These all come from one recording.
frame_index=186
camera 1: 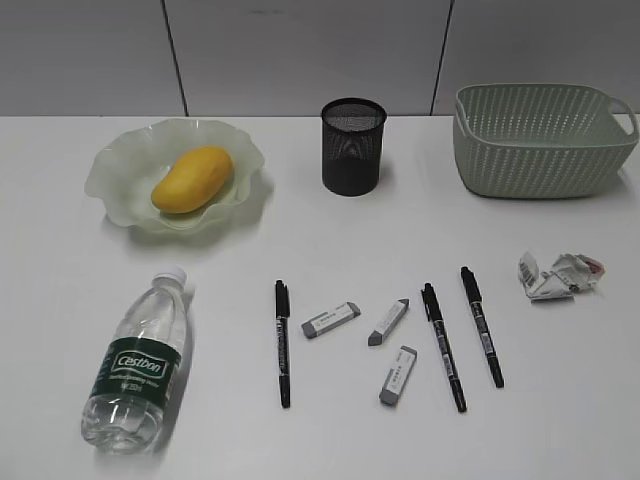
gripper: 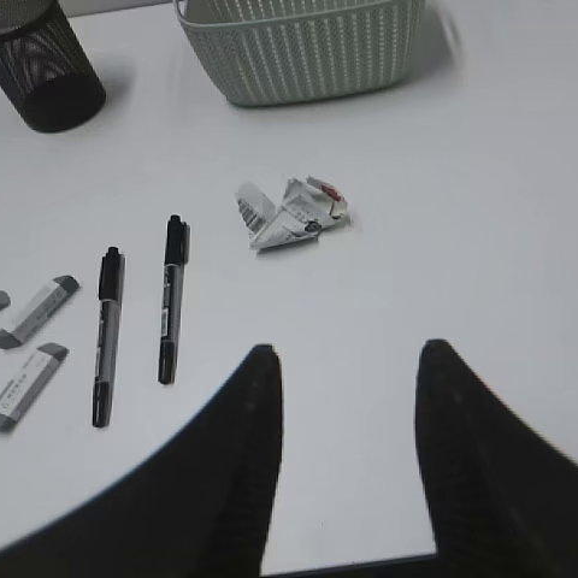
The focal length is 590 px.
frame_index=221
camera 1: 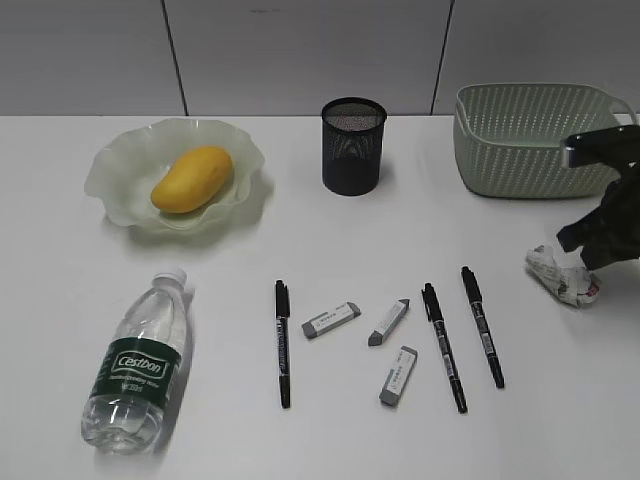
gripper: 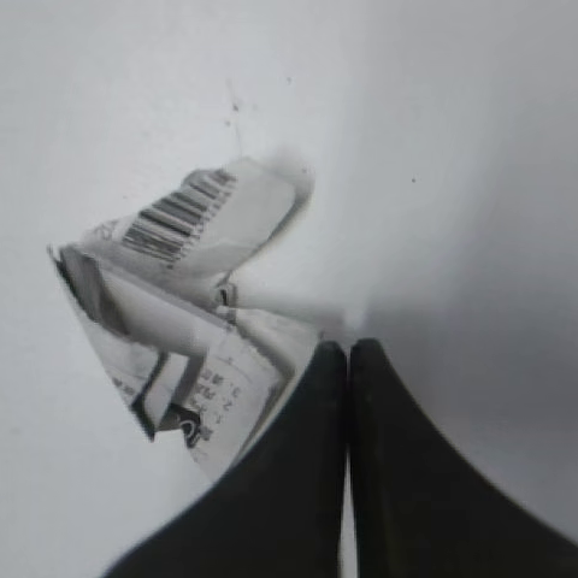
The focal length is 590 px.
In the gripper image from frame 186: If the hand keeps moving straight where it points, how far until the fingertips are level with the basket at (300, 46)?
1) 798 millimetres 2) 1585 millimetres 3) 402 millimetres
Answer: 3
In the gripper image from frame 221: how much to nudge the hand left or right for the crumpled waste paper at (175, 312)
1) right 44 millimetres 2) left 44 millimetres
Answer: 2
